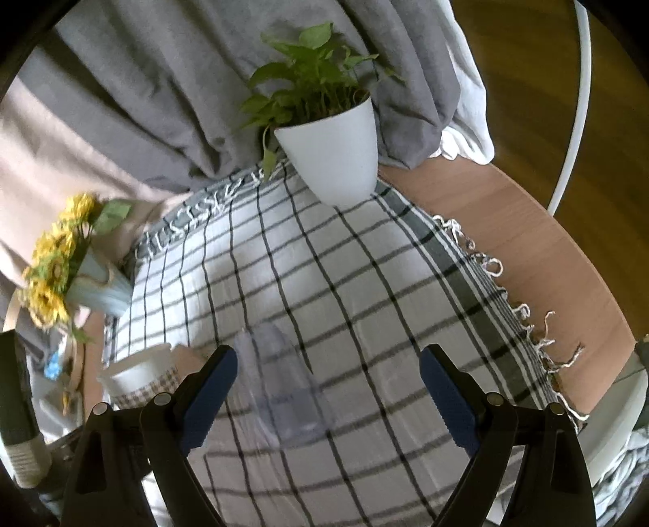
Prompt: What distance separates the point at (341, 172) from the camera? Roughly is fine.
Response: 12 inches

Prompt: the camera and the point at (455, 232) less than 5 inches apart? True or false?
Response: false

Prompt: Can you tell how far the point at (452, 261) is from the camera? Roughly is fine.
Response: 11 inches

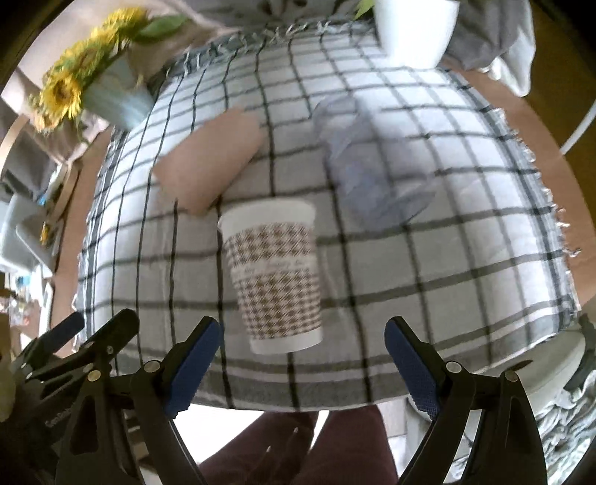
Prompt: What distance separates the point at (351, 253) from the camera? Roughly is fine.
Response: 7 inches

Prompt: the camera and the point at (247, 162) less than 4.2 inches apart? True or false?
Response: false

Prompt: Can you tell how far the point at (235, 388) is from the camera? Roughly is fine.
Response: 7 inches

